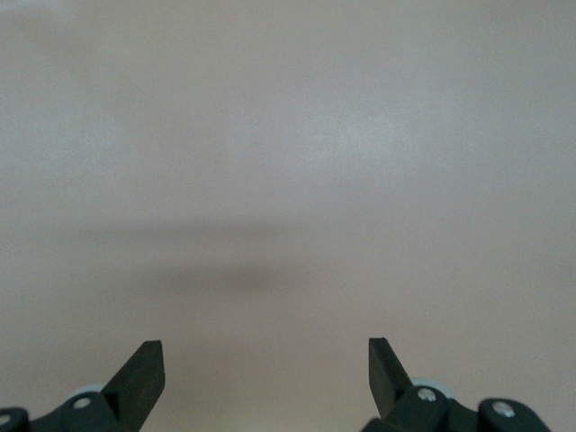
Pixel (149, 199) appears at a camera distance of 61.6 centimeters.
Pixel (468, 20) appears at a camera distance of 56.1 centimeters.
The distance of pixel (173, 283) from pixel (468, 20) is about 67.4 centimeters.
In camera coordinates, pixel (56, 308) has a depth of 64.8 centimeters.
Pixel (32, 336) appears at a camera distance of 65.7 centimeters.
In the real scene, pixel (32, 336) and pixel (123, 224) are separated by 28.8 centimeters, point to point.
